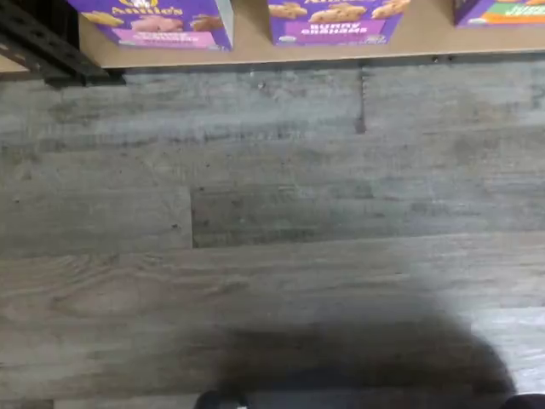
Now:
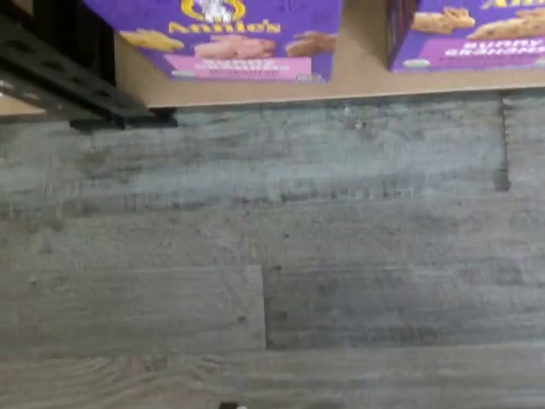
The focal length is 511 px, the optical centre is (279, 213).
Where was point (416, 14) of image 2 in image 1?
[269, 6]
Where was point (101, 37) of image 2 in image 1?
[68, 16]
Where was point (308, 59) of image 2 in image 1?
[209, 33]
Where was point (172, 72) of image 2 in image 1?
[119, 41]
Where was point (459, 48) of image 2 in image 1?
[309, 29]
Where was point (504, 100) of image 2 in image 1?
[362, 69]
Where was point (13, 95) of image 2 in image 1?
[6, 56]
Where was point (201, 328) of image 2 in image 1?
[145, 233]
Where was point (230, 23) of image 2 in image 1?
[150, 8]
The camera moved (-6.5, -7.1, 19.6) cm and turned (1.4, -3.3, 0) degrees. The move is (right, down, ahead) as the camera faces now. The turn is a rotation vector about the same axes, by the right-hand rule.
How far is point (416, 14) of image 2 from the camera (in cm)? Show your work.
Same point in image 1: (269, 6)
Lens distortion: small
Corrected for the turn = (269, 6) rotated by (-1.4, 3.3, 0) degrees = (298, 20)
Parallax in x = 298 − 416 = -118 px
Pixels from centre = 298 − 279 = 19 px
Depth = (focal length × move right − pixels from centre × move ahead) / parallax = (511 × (-6.5) − 19 × 19.6) / (-118) = (-3321.5 − 372.4) / (-118) = -3693.9 / (-118) = 31.3 cm
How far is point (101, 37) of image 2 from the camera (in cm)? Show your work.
Same point in image 1: (68, 16)
Lens distortion: small
Corrected for the turn = (68, 16) rotated by (-1.4, 3.3, 0) degrees = (103, 34)
Parallax in y = 34 − 37 = -3 px, too small to triangulate
Depth ≈ 43.2 cm
